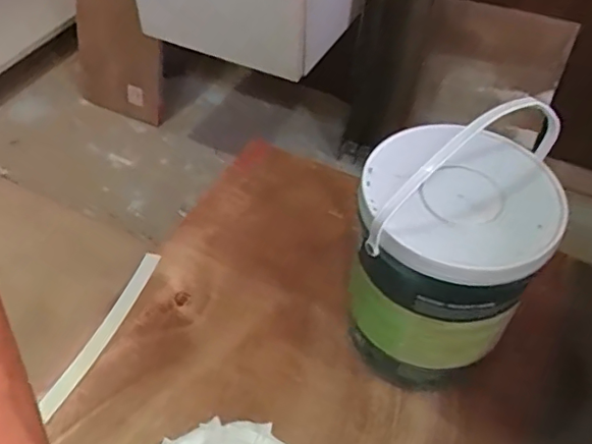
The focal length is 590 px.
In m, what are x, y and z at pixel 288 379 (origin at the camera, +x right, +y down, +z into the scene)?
(-0.008, 0.174, 0.651)

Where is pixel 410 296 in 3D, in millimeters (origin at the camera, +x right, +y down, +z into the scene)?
(100, 66, 516)

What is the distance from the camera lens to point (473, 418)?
62.6cm

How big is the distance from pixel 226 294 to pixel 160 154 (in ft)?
2.964

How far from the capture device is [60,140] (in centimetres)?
155.1

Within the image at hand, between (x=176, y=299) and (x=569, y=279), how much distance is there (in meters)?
0.491

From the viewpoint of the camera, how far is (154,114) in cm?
159.5

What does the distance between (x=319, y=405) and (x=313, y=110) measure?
48.76 inches

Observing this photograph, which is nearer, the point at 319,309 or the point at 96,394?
the point at 96,394

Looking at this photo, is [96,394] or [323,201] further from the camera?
[323,201]

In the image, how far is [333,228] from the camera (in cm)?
84.6

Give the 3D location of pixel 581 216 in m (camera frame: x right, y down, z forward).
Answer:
(0.682, -0.013, 1.411)

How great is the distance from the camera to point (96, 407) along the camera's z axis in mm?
606

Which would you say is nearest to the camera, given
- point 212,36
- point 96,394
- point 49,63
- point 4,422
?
point 4,422

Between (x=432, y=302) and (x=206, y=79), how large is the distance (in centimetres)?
153.7

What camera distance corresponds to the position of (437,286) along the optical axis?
48.2 centimetres

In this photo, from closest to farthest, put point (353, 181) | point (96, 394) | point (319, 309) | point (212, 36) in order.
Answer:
point (96, 394) → point (319, 309) → point (353, 181) → point (212, 36)

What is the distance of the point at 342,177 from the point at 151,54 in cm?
73.0

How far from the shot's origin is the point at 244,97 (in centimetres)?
183.9

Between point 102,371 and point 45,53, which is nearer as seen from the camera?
point 102,371

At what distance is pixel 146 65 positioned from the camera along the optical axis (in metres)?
1.434

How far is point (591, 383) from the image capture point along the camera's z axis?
0.613m

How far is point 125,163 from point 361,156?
1.965ft
